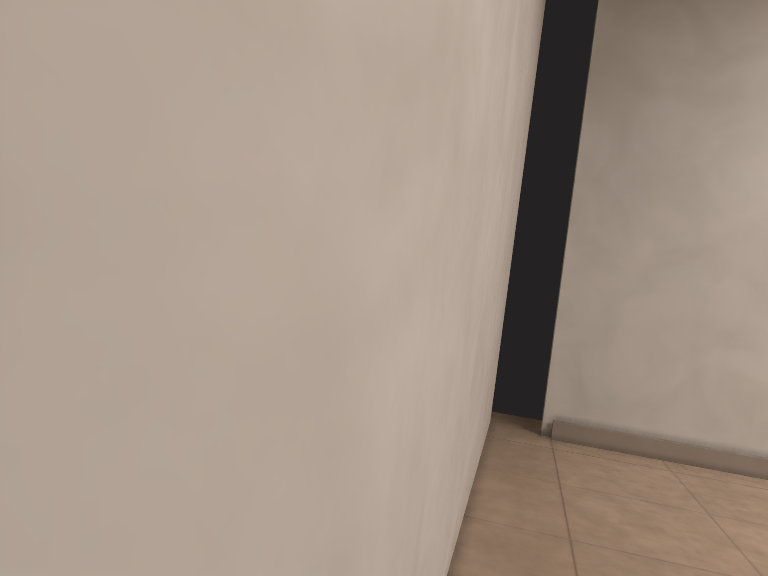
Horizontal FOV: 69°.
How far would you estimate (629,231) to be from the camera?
117.47 inches

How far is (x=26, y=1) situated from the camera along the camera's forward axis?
0.359 feet

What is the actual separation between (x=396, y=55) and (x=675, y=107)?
10.137 ft

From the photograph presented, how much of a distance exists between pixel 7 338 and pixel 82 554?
65 mm

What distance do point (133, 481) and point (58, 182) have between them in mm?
87

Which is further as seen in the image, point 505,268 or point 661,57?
point 661,57

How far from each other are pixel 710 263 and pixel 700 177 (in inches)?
17.59

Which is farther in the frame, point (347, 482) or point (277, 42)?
point (347, 482)

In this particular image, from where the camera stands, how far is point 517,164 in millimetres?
2369

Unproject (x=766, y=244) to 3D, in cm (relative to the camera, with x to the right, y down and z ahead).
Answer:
(192.0, -21.8, 282.7)

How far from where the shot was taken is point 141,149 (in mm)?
146

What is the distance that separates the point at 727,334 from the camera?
2.862 meters

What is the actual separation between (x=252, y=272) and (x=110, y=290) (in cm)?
7.5

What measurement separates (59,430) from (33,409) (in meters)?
0.010

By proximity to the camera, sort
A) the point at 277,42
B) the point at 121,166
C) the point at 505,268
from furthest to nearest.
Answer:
the point at 505,268, the point at 277,42, the point at 121,166

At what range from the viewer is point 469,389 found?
4.479 feet

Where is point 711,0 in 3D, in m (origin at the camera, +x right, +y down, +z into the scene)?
(1.692, -1.486, 2.911)

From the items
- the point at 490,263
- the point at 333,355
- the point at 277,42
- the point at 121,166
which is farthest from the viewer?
the point at 490,263

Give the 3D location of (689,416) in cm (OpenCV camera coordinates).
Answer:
(157.1, 66.1, 289.6)

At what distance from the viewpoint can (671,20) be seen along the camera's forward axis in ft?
9.695

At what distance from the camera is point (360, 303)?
36.0 centimetres

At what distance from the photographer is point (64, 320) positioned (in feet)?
0.422

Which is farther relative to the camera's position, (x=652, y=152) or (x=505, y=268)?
(x=652, y=152)
